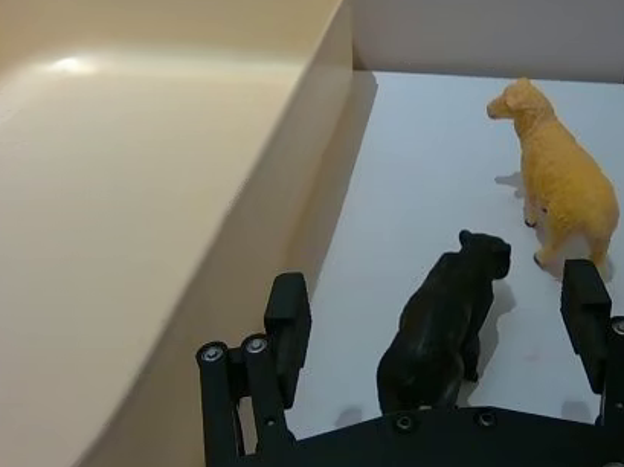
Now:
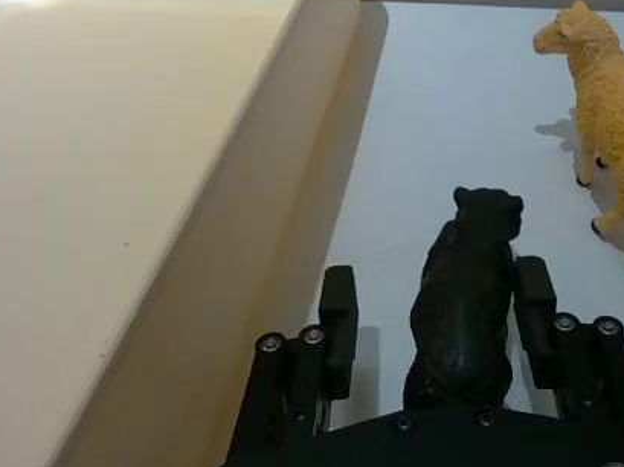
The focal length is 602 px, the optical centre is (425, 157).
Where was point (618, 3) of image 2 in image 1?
[572, 74]
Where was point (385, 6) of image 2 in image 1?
[374, 75]
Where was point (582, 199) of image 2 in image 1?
[528, 236]
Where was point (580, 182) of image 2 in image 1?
[527, 223]
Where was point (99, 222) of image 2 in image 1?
[133, 252]
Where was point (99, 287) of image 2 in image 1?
[134, 304]
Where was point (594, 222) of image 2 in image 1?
[536, 254]
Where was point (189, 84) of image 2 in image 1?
[208, 140]
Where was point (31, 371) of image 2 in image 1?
[80, 368]
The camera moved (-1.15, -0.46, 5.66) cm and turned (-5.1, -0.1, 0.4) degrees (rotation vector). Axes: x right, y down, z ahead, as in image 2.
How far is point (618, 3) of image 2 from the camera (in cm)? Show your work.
Same point in image 1: (572, 74)
Lens distortion: small
Without the rotation = (572, 74) rotated by (5.1, 0.1, -0.4) degrees = (575, 17)
Shift in x = 575 - 618 = -43 px
Pixels from centre = 575 - 425 = 150 px
Depth = (focal length × move right - pixels from centre × move ahead) / shift = (602 × (-1.15) - 150 × 5.66) / (-43) = (-692.3 - 849) / (-43) = -1541.3 / (-43) = 35.8 cm
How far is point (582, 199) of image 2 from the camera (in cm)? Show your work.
Same point in image 1: (528, 236)
Lens distortion: small
Without the rotation = (528, 236) rotated by (5.1, 0.1, -0.4) degrees = (529, 181)
Shift in x = 529 - 582 = -53 px
Pixels from centre = 529 - 425 = 104 px
Depth = (focal length × move right - pixels from centre × move ahead) / shift = (602 × (-1.15) - 104 × 5.66) / (-53) = (-692.3 - 588.64) / (-53) = -1280.94 / (-53) = 24.2 cm
